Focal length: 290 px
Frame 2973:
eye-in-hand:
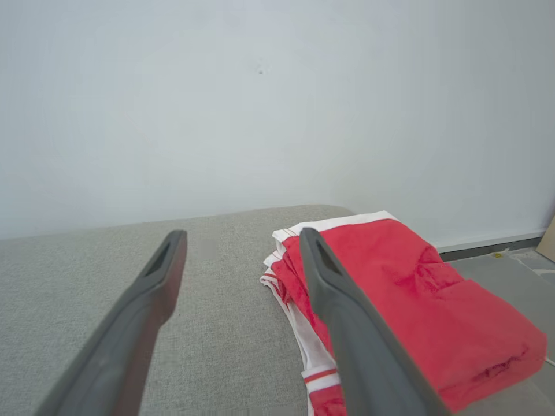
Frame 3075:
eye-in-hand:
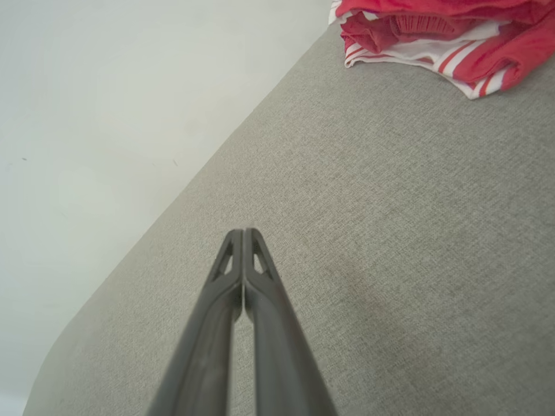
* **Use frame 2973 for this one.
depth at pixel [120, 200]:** 573 millimetres
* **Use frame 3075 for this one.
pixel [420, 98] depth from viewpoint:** 202 millimetres
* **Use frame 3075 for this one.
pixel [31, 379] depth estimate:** 866 millimetres
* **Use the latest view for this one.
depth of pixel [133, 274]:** 398 millimetres
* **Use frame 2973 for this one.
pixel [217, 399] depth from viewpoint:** 207 millimetres
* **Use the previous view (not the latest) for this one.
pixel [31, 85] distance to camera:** 441 millimetres
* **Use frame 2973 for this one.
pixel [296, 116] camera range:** 595 millimetres
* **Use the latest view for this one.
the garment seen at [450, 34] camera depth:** 197 millimetres
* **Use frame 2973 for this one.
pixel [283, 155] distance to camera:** 627 millimetres
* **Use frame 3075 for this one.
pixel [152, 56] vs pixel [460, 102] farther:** Pixel [152, 56]
